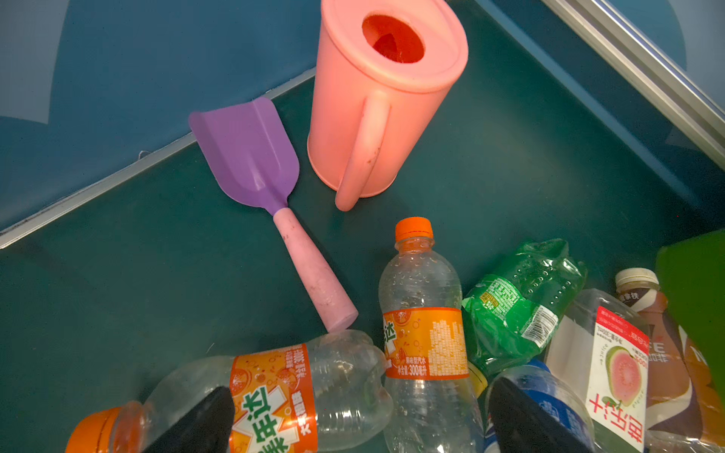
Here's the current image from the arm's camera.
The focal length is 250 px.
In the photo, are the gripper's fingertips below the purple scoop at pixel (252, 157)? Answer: Yes.
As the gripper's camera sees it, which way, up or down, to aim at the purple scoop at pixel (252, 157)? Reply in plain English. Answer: Move up in the image.
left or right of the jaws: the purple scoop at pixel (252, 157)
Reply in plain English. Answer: My answer: left.
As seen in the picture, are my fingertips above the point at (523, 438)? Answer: Yes.
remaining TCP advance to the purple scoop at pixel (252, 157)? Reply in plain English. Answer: Approximately 17.3cm.
